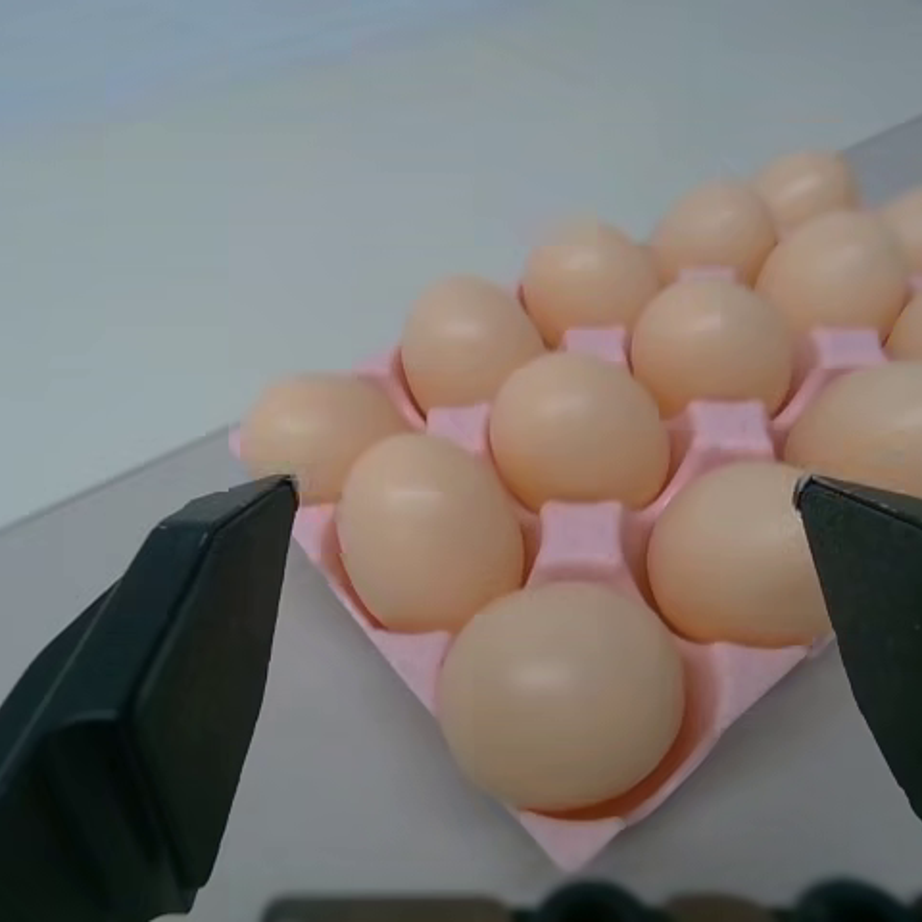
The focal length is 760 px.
Input: Is the corner egg located at (561, 694)'s width bigger than 0.1 m?
Output: No
Input: Could you estimate how far the pink egg carton located at (584, 540) is from the camera (metres)? Roughly is fine.
Output: Roughly 0.16 m
Input: Where along the depth axis is the corner egg located at (561, 694), counting from the camera (metres)? Roughly is fine.
Output: Roughly 0.12 m
